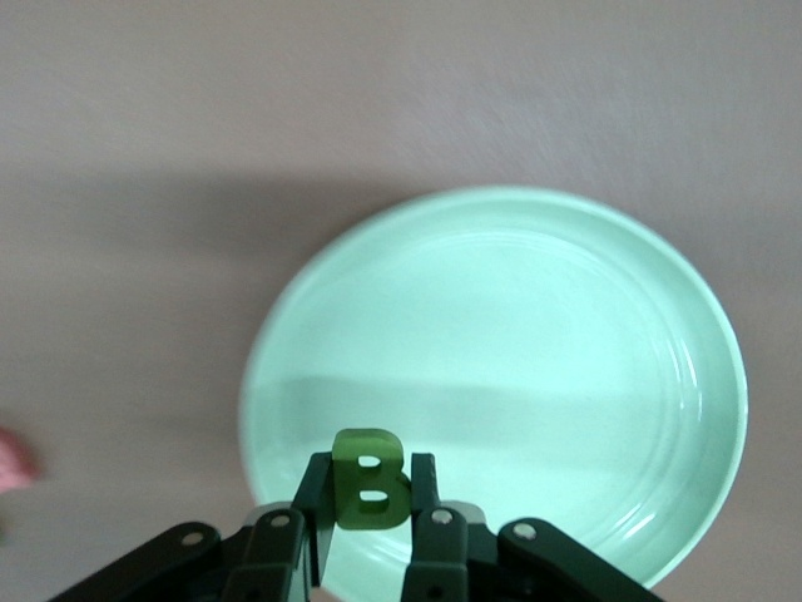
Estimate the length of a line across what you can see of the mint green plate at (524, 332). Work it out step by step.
Real size ≈ 18.6 cm
Edges: (269, 317), (746, 420)
Apparent size = √((746 - 269)² + (420 - 317)²) = 488 px
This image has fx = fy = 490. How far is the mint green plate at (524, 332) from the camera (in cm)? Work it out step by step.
Distance = focal length × real size / apparent size = 490 × 18.6 / 488 = 18.7 cm
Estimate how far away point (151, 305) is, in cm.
20.9
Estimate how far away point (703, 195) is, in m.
0.191
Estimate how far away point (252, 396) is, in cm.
18.7
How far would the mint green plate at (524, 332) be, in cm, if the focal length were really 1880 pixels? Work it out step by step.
Distance = focal length × real size / apparent size = 1880 × 18.6 / 488 = 71.7 cm
